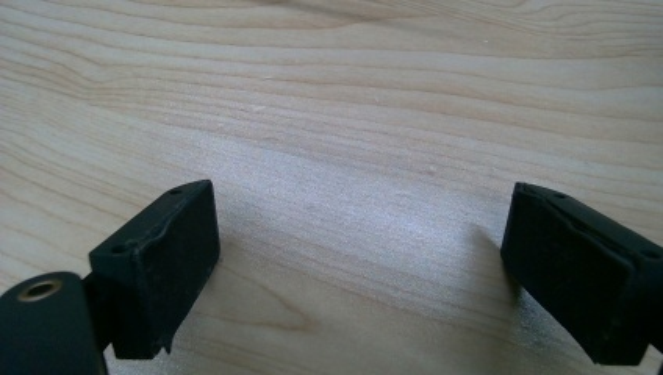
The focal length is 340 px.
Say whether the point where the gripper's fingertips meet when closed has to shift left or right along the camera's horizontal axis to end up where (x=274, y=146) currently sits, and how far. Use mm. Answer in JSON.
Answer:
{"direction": "left", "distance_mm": 28}

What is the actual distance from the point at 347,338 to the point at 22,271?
0.319 feet

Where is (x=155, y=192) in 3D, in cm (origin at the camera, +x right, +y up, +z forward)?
(-5.7, -0.1, 11.0)

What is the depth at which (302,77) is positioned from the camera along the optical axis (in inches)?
5.17

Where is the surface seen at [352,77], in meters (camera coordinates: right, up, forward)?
(0.009, 0.043, 0.131)

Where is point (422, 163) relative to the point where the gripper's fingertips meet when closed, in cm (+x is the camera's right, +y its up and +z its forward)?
(2.2, 1.7, 0.3)

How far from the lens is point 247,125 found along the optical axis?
0.399 ft

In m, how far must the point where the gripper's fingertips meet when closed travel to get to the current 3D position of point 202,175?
0.053

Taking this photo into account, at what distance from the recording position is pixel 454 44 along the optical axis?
0.456 ft

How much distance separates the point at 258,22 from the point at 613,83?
5.67 inches

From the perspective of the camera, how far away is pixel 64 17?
0.481 ft

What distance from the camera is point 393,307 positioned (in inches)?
3.74

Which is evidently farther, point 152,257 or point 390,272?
point 390,272

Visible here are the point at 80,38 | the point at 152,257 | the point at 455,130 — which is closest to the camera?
the point at 152,257

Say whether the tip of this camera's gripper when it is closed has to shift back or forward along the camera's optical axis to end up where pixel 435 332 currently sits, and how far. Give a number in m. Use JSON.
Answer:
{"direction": "back", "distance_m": 0.020}

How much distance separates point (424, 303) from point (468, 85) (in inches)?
3.32

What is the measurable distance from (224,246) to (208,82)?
0.218ft

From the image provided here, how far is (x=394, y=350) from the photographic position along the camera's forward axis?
0.090 m

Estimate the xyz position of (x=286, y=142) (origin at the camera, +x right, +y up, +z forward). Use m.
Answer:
(-0.015, 0.016, 0.119)

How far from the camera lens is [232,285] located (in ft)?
0.320

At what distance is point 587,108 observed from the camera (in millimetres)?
125

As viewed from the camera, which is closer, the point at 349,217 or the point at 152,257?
the point at 152,257

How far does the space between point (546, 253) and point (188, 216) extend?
3.18 inches

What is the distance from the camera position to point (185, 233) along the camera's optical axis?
0.075 metres

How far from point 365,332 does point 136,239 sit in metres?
0.062

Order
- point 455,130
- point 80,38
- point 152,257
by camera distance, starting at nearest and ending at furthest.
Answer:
point 152,257, point 455,130, point 80,38
